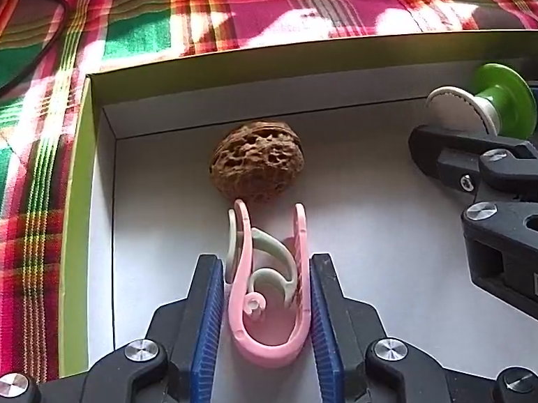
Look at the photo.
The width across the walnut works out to twenty-nine millimetres.
